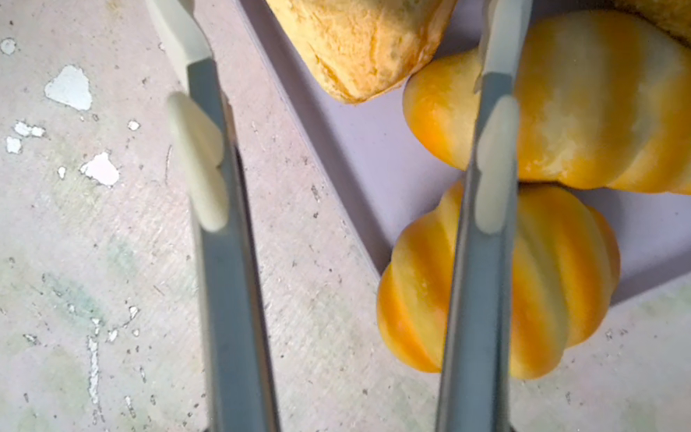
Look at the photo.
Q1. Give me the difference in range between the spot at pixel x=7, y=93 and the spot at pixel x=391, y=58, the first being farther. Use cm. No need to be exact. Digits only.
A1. 5

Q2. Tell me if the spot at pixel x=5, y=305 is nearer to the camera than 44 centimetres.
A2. yes

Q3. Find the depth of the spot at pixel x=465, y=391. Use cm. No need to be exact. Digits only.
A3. 8

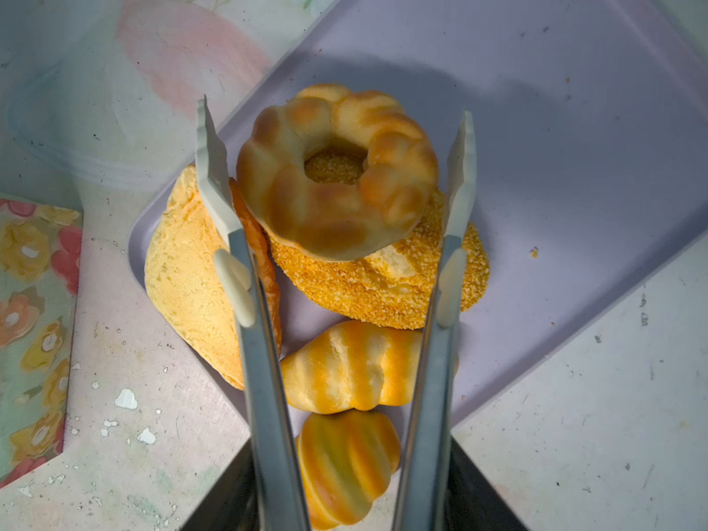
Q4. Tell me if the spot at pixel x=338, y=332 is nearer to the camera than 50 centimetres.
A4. yes

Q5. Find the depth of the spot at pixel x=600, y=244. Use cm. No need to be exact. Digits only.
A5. 21

